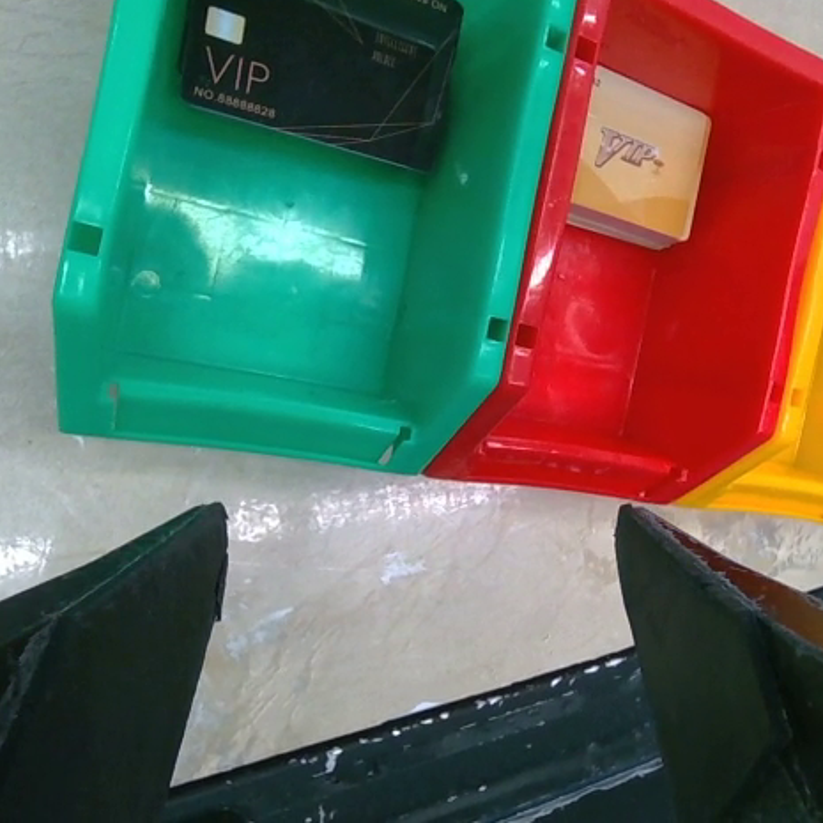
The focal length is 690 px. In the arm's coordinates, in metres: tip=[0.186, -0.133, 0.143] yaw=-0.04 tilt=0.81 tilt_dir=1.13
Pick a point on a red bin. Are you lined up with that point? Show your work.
Red bin: at (645, 376)
Where the gripper would land, going straight down: (325, 449)
Gap right in the picture ≈ 0.153 m
Gap up in the picture ≈ 0.020 m
Picture right, in the arm's axes = (cos(yaw), sin(yaw)) = (cos(-0.04), sin(-0.04)) = (0.999, -0.040)
Picture up, in the arm's axes = (-sin(yaw), cos(yaw)) = (0.040, 0.999)
Move = gap right * picture right + gap up * picture up = 0.153 * (0.999, -0.040) + 0.020 * (0.040, 0.999) = (0.154, 0.014) m
New position = tip + move = (0.186, -0.133) + (0.154, 0.014) = (0.340, -0.119) m
Distance to move = sqrt(0.154^2 + 0.014^2) = 0.155 m
Lined up (within 0.02 m)? 0.155 >= 0.02, so no
